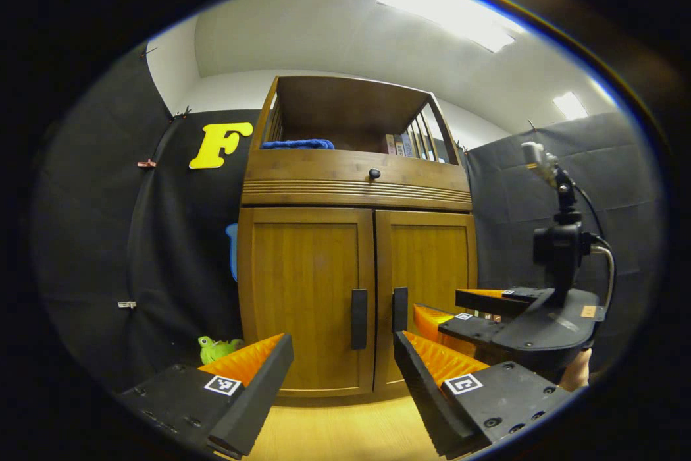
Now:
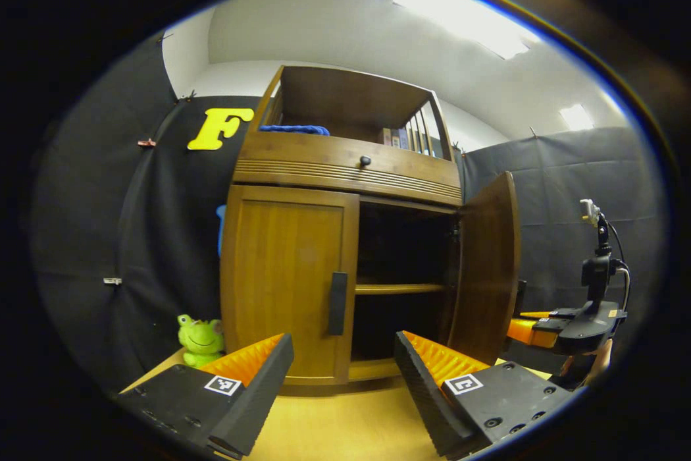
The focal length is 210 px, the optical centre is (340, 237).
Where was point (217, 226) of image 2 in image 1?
[228, 246]
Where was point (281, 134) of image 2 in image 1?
[286, 151]
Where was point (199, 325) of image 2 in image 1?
[220, 345]
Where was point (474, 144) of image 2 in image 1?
[475, 142]
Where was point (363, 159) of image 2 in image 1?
[372, 172]
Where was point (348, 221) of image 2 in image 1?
[362, 237]
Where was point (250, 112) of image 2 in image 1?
[249, 126]
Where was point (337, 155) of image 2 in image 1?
[344, 170]
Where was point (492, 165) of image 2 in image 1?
[495, 162]
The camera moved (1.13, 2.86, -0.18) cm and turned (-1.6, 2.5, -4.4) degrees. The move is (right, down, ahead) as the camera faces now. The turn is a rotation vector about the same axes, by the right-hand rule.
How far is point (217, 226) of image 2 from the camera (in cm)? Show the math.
Same point in image 1: (228, 246)
Lens distortion: too large to triangulate
Estimated depth ≈ 76.5 cm
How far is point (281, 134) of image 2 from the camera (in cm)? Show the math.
Same point in image 1: (286, 151)
Lens distortion: too large to triangulate
Estimated depth ≈ 42.7 cm
